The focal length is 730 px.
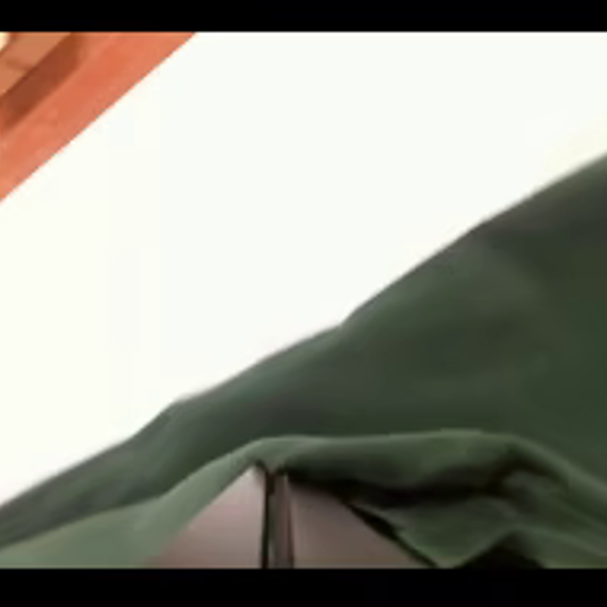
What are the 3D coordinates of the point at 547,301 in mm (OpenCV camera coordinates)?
(90, 0, 275)

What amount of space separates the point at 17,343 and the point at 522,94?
392 mm

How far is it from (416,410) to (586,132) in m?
0.12

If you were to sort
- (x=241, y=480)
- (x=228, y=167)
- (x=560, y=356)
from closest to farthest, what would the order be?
(x=241, y=480)
(x=560, y=356)
(x=228, y=167)

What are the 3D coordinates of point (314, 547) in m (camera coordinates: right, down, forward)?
(0.002, 0.047, 0.138)

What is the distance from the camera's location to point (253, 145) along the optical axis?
0.40m

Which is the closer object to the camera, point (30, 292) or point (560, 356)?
point (560, 356)

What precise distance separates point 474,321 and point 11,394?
0.38m

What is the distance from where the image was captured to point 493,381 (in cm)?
28.0

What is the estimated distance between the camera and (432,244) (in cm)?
31.8

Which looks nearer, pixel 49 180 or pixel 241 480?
pixel 241 480

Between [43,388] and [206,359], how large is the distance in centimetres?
17.0

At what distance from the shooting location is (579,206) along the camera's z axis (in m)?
0.28

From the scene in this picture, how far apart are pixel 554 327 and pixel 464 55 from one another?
0.13 m

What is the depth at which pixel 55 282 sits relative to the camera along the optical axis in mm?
510

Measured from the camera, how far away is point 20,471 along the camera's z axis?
50.9 centimetres

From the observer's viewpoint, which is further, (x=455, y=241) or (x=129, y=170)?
(x=129, y=170)

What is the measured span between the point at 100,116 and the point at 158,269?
13.6 cm

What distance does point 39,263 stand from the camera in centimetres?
53.1

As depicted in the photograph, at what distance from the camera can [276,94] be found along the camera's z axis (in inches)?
15.54

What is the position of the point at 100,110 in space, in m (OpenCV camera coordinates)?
(-0.139, -0.133, 0.504)

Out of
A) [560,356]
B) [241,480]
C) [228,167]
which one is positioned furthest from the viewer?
[228,167]

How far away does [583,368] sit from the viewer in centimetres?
26.6
